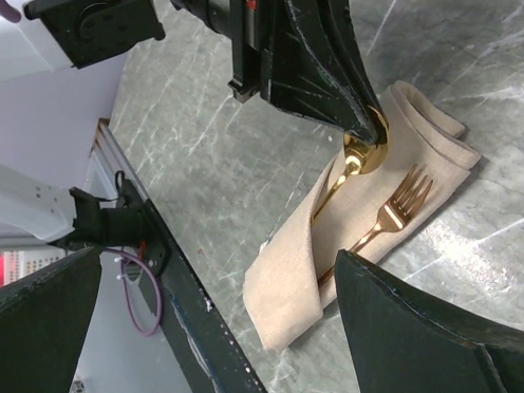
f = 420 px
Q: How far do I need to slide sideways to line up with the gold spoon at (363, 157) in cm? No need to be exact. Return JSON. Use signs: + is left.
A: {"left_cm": -10}
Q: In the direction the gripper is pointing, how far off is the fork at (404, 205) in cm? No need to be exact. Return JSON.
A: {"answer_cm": 11}
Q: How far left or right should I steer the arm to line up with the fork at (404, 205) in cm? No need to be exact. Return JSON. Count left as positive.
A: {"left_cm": -13}
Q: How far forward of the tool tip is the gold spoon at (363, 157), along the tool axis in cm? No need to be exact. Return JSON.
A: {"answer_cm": 13}
